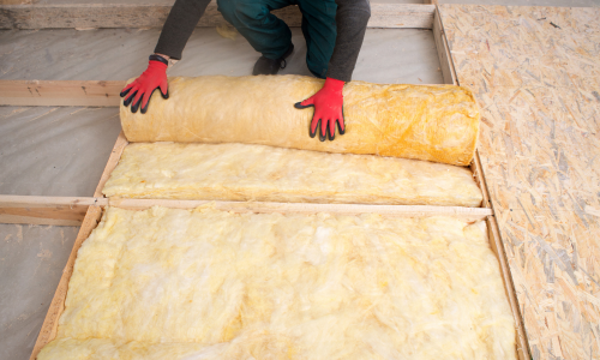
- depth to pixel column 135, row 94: 1.304 metres.
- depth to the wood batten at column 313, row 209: 1.157 metres.
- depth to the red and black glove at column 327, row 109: 1.227 metres.
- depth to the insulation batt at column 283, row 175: 1.214 metres.
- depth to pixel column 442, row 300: 0.998 metres.
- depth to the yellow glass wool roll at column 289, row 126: 1.259 metres.
